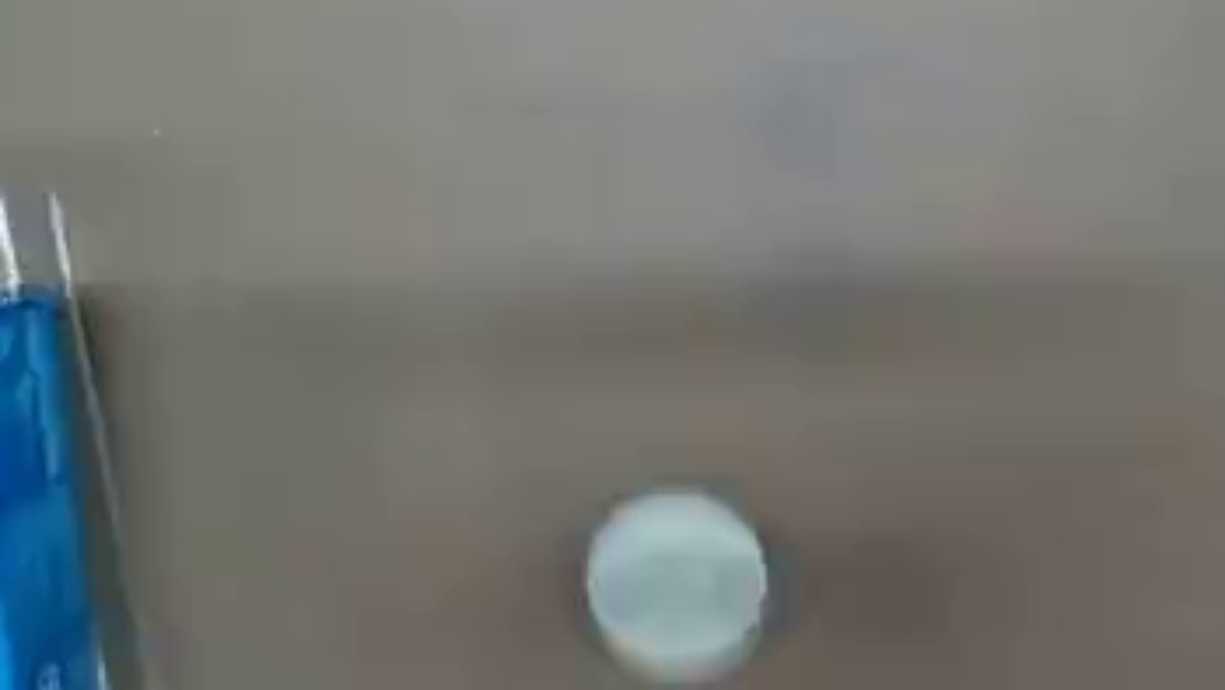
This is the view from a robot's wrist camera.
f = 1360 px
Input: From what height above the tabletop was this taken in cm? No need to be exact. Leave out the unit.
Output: 44
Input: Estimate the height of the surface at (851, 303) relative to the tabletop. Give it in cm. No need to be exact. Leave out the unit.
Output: 0
